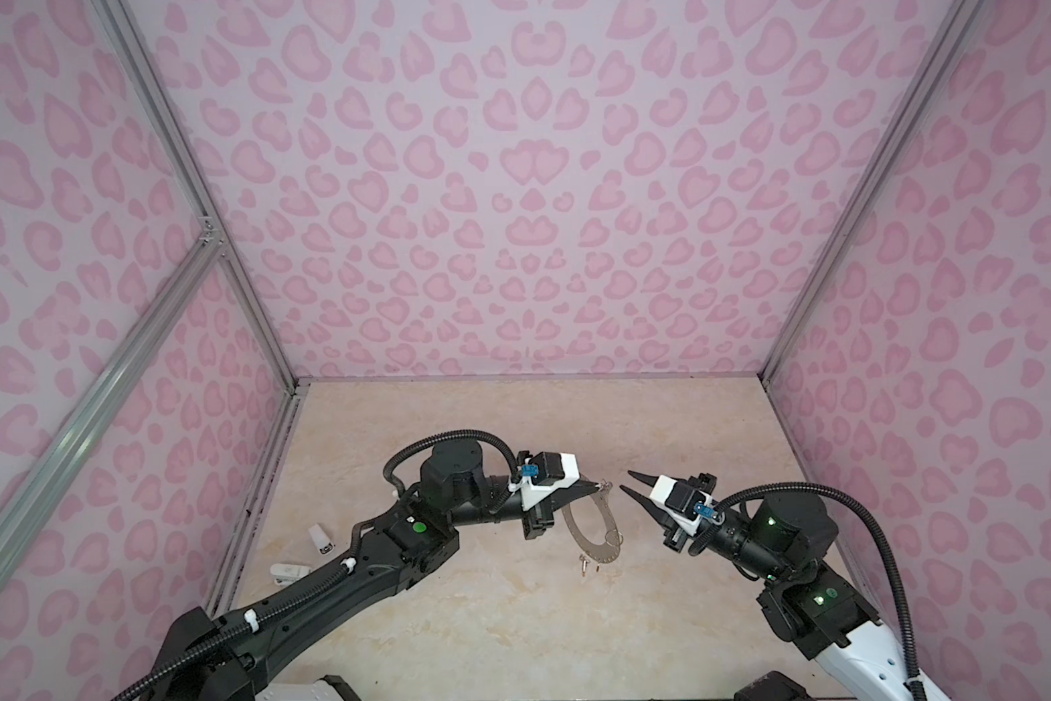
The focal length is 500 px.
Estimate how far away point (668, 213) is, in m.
0.96
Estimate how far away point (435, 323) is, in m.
1.15
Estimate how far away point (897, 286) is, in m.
0.88
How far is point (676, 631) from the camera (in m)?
0.86
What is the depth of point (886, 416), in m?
0.91
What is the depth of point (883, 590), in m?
0.93
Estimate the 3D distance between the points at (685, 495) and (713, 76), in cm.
69.3
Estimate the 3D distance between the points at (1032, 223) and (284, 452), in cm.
131.2
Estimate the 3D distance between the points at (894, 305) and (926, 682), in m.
0.68
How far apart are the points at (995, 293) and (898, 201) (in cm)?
25.6
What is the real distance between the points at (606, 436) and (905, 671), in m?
0.70
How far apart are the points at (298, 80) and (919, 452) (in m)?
1.19
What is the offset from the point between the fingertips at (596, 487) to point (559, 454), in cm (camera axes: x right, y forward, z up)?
-5.9, -9.6, 4.9
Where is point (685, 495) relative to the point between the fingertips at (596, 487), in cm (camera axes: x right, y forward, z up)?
7.0, -12.6, 0.8
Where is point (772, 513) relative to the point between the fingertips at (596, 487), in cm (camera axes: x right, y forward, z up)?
15.6, -13.7, -0.9
